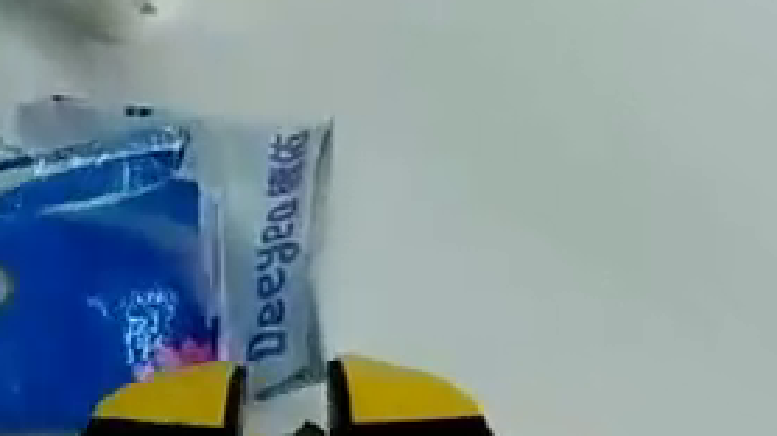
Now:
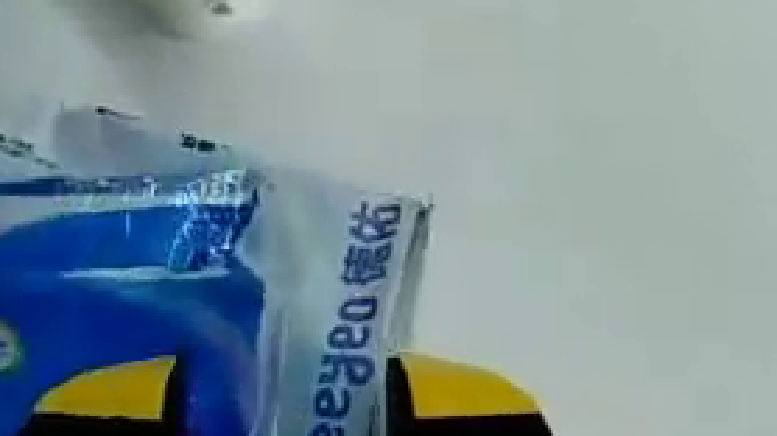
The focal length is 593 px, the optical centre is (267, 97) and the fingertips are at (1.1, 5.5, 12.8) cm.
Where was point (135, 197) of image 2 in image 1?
[91, 156]
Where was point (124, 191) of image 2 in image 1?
[81, 154]
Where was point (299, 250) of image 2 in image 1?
[228, 176]
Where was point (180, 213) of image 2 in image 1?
[129, 161]
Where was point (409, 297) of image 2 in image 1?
[322, 196]
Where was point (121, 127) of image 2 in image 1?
[74, 108]
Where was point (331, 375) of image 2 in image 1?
[267, 263]
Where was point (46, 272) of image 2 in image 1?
[26, 213]
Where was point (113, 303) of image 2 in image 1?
[84, 230]
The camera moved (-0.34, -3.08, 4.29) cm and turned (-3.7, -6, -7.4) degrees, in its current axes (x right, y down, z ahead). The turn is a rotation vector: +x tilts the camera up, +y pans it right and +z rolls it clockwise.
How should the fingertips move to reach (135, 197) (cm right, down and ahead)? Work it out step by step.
In image 1: (91, 156)
Lens distortion: small
With the camera's turn undone = (91, 156) rotated by (3.7, 6, 7.4) degrees = (154, 98)
Parallax in y = 98 − 197 = -99 px
Pixels from centre = 98 − 97 = 1 px
Depth = (focal length × move down − pixels from centre × move ahead) / parallax = (593 × (-3.08) − 1 × 4.29) / (-99) = (-1826.44 − 4.29) / (-99) = -1830.73 / (-99) = 18.5 cm
Right of the camera = (x − centre x) × depth / focal length = (135 − 267) × 18.5 / 593 = -4.1 cm
Down from the camera = (y − centre y) × depth / focal length = (197 − 97) × 18.5 / 593 = 3.1 cm
From the fingertips = (right, down, depth) − fingertips = (-4.1, 3.1, 18.5) − (1.1, 5.5, 12.8) = (-5.2, -2.4, 5.7) cm
Between the fingers? no
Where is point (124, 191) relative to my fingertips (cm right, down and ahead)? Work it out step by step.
In image 1: (81, 154)
Lens distortion: small
With the camera's turn undone = (81, 154) rotated by (3.7, 6, 7.4) degrees = (144, 95)
Parallax in y = 95 − 191 = -96 px
Pixels from centre = 95 − 97 = -2 px
Depth = (focal length × move down − pixels from centre × move ahead) / parallax = (593 × (-3.08) − (-2) × 4.29) / (-96) = (-1826.44 − (-8.58)) / (-96) = -1817.86 / (-96) = 18.9 cm
Right of the camera = (x − centre x) × depth / focal length = (124 − 267) × 18.9 / 593 = -4.6 cm
Down from the camera = (y − centre y) × depth / focal length = (191 − 97) × 18.9 / 593 = 3.0 cm
From the fingertips = (right, down, depth) − fingertips = (-4.6, 3.0, 18.9) − (1.1, 5.5, 12.8) = (-5.7, -2.5, 6.1) cm
Between the fingers? no
